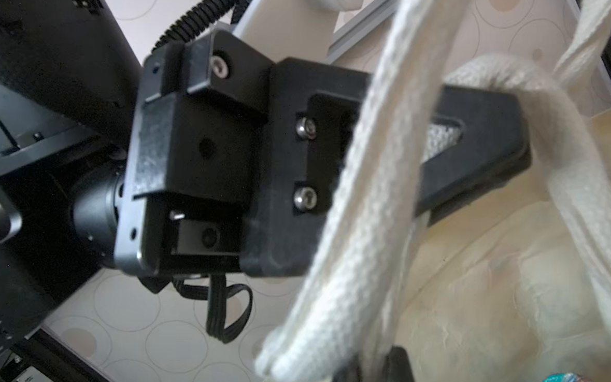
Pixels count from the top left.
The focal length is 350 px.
pixel column 533, row 281 further from lens than pixel column 31, row 214
yes
which is deeper pixel column 447, row 264 or pixel column 224, row 252
pixel column 447, row 264
From this vantage point, how far off is pixel column 17, row 237 (centimetres)? A rough figure will do. Digits only.
18
